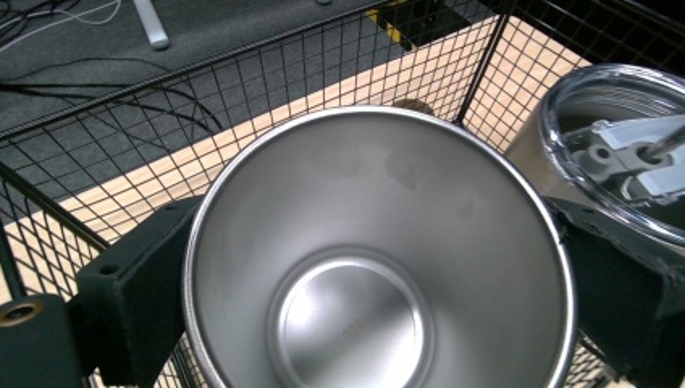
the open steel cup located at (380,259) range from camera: 11.5 cm.
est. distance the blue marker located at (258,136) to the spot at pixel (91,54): No blue marker visible.
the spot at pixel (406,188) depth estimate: 10.0 cm.
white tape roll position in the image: White tape roll not visible.
